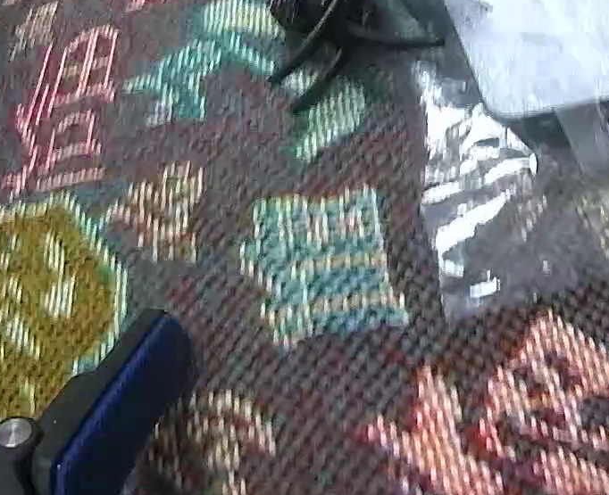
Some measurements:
- How much distance separates the camera from the surface at 590,233? Roughly is fine.
- 5 in
- how far away is the surface at 187,147 from the camera in this shot
Roughly is fine.
- 6 in
- Range to the surface at 229,65? Roughly is fine.
- 7 in
- The surface at 412,433 and the surface at 11,179: distance? Roughly is fine.
- 6 in
- I want to know how far the surface at 24,73 is from the camera. Roughly is fine.
- 7 in
- Depth of the surface at 202,103 from the viewer? Roughly is fine.
- 6 in
